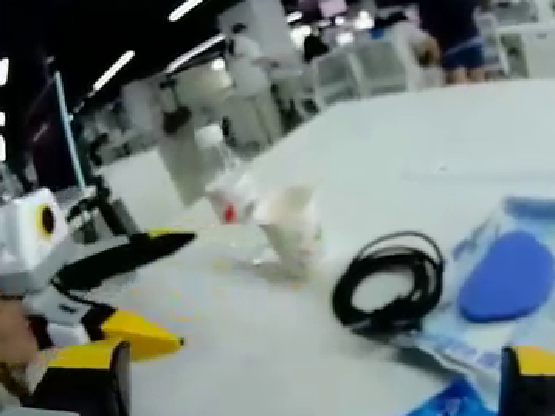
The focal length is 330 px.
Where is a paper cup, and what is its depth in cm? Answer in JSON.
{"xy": [287, 235], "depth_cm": 32.1}
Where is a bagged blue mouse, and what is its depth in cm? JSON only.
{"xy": [515, 275], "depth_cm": 23.2}
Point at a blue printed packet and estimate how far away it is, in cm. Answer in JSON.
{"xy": [467, 345], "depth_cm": 19.4}
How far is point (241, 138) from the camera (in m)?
4.415
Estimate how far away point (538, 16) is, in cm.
351.9
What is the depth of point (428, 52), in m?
2.368
